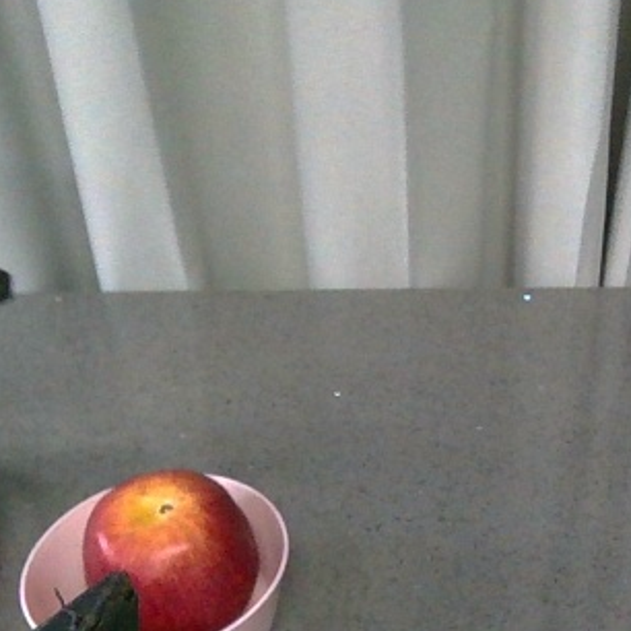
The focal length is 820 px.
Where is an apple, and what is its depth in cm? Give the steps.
Location: (168, 526)
Edge pixels: (118, 484), (224, 626)
Size in pixels = sqrt((224 - 118)^2 + (626 - 484)^2) = 177 px
Physical size: about 8.0 cm
Distance from the camera = focal length * physical size / size in pixels = 820 * 8.0 / 177 = 37.1 cm
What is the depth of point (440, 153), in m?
0.658
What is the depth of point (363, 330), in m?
0.663
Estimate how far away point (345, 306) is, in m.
0.706
